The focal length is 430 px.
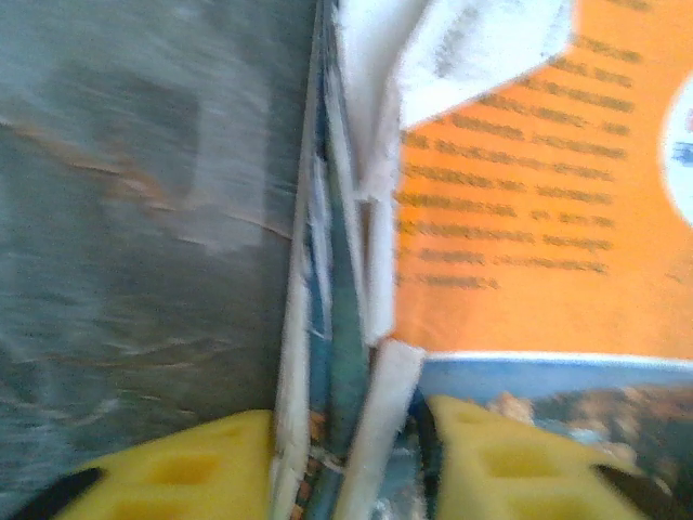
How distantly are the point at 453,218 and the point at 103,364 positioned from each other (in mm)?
73

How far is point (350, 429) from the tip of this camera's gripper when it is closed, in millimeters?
10

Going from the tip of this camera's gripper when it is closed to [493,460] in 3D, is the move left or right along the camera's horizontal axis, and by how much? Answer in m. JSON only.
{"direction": "right", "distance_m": 0.024}

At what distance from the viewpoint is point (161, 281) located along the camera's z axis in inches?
2.93

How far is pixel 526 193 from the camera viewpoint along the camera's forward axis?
0.10 meters

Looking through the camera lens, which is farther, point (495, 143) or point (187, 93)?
point (495, 143)

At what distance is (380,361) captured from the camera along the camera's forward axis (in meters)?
0.08

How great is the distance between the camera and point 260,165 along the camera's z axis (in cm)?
7.8

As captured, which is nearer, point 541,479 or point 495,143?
point 541,479

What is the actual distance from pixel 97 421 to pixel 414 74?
0.09 metres

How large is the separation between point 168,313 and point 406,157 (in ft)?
0.18

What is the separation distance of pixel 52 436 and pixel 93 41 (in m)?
0.07

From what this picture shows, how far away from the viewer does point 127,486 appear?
6.0 centimetres

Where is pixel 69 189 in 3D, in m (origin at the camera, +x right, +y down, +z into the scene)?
(-0.042, -0.011, 0.066)

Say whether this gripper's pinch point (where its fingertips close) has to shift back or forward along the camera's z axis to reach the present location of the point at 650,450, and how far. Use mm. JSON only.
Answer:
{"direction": "forward", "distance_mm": 44}

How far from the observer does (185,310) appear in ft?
0.26

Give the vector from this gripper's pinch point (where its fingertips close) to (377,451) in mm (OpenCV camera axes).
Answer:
(6, 2, -11)

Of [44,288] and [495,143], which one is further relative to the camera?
[495,143]

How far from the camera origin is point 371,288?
8.0cm

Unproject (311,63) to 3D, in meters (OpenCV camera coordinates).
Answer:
(-0.005, -0.036, 0.078)

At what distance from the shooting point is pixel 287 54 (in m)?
0.08

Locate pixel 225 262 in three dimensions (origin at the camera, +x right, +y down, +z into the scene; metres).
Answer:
(-0.021, 0.000, 0.079)

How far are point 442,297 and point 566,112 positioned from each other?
0.05 m

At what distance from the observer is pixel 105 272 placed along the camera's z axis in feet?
0.23
